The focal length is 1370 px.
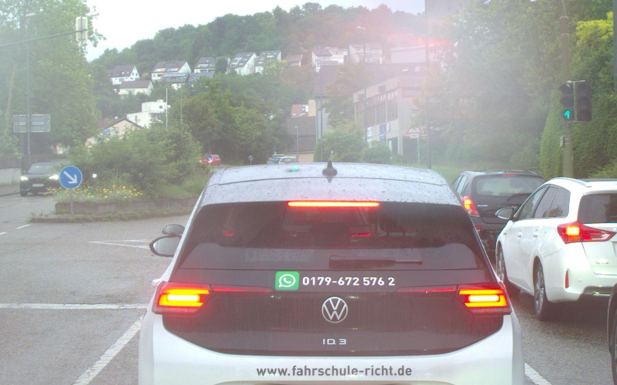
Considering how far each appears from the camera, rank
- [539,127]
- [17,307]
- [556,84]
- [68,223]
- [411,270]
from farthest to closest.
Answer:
[556,84] → [539,127] → [68,223] → [17,307] → [411,270]

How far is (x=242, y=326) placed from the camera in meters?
5.73

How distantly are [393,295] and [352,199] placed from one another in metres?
0.45

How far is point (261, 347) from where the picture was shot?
580 cm

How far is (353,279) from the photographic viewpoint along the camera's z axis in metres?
5.80

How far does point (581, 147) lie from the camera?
29187mm

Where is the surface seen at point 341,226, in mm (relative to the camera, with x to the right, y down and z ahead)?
(138, 141, 5801)

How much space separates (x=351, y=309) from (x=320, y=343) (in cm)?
19

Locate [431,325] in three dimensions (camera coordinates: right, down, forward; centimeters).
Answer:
(51, 55, 570)

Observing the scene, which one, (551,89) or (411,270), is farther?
(551,89)

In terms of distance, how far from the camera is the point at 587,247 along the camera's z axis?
13.1m

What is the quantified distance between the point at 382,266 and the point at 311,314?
1.17ft

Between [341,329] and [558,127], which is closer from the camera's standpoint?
[341,329]

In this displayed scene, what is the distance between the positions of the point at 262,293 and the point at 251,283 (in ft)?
0.22

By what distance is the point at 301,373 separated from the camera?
572 centimetres

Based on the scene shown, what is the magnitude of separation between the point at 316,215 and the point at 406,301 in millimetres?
536

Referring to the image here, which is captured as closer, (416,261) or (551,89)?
(416,261)

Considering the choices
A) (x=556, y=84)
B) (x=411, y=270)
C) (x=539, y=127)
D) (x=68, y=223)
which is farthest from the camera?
(x=556, y=84)

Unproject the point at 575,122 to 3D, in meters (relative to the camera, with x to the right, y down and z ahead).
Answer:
(6.75, -1.77, 34.77)

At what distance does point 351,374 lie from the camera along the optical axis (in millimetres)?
5729

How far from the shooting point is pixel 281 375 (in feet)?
18.7

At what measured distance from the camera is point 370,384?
225 inches

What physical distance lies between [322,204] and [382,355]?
2.23 feet
